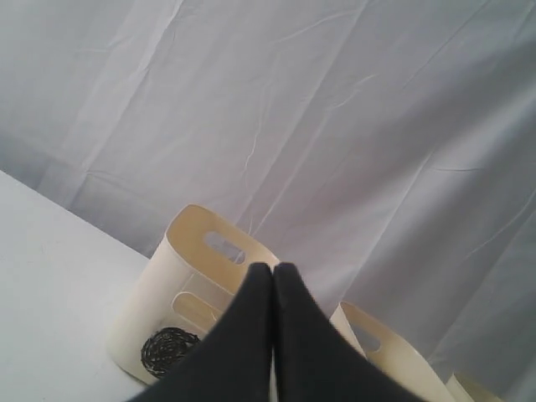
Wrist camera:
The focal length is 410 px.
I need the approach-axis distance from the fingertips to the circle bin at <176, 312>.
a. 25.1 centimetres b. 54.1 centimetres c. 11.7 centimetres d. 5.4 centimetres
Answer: a.
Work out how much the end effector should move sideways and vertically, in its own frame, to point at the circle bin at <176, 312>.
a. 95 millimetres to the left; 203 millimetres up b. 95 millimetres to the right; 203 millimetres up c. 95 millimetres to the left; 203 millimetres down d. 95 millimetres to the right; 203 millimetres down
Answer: c.
